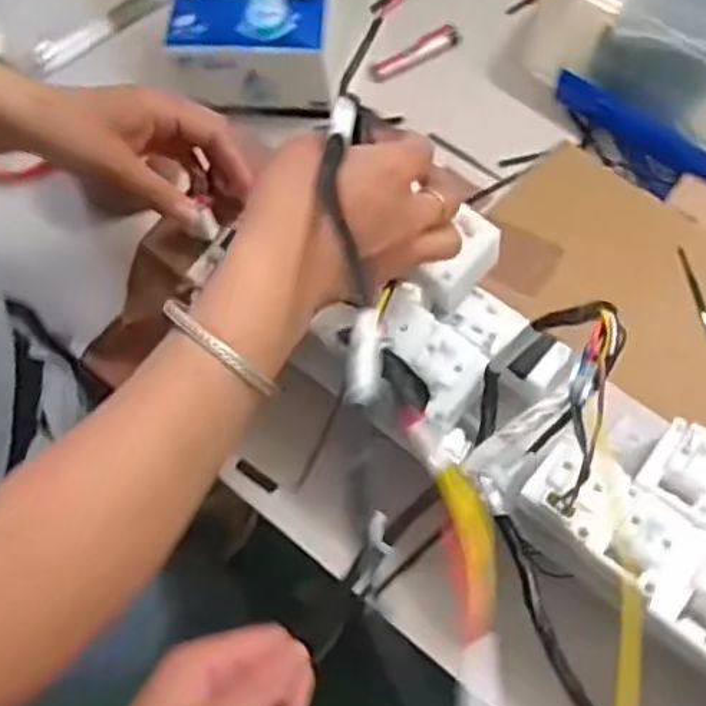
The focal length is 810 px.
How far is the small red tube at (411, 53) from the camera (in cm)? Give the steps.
Endpoints: (369, 80), (458, 30)
Actual size ≈ 8.5 cm
Size in pixels = √((458 − 369)² + (80 − 30)²) = 102 px
Distance from the camera = focal length × actual size ÷ size in pixels = 810 × 8.5 ÷ 102 = 67.5 cm
